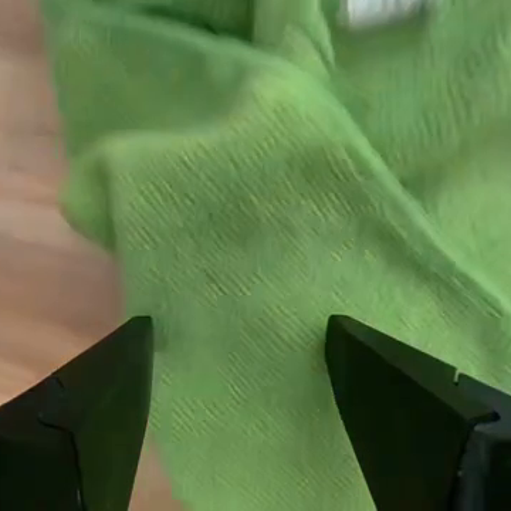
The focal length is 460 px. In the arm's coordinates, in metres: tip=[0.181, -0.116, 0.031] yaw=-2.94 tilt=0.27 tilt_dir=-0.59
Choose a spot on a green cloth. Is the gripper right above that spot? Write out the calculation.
Green cloth: at (308, 213)
Going straight down, the gripper lands at: (253, 315)
Gap right in the picture ≈ 0.014 m
Gap up in the picture ≈ 0.027 m
Picture right, in the arm's axes = (cos(yaw), sin(yaw)) = (cos(-2.94), sin(-2.94)) = (-0.980, -0.200)
Picture up, in the arm's axes = (-sin(yaw), cos(yaw)) = (0.200, -0.980)
Move = gap right * picture right + gap up * picture up = 0.014 * (-0.980, -0.200) + 0.027 * (0.200, -0.980) = (-0.008, -0.029) m
New position = tip + move = (0.181, -0.116) + (-0.008, -0.029) = (0.173, -0.145) m
Distance to move = sqrt((-0.008)^2 + (-0.029)^2) = 0.030 m
Lined up (within 0.02 m)? 0.030 >= 0.02, so no
